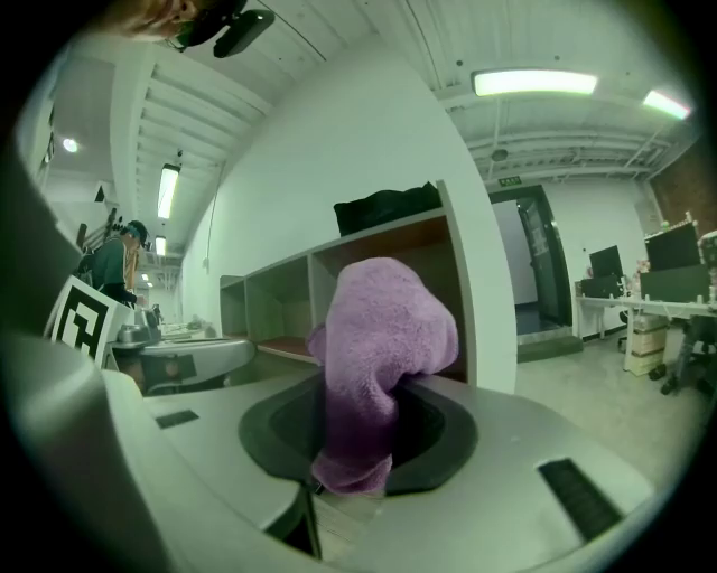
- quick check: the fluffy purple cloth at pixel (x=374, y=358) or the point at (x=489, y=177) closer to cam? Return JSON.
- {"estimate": "fluffy purple cloth at pixel (x=374, y=358)"}
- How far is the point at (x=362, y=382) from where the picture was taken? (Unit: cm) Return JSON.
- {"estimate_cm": 7.5}
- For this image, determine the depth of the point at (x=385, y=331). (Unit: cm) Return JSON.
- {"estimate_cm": 8.6}
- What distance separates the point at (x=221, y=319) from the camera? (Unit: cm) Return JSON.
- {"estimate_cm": 62.1}
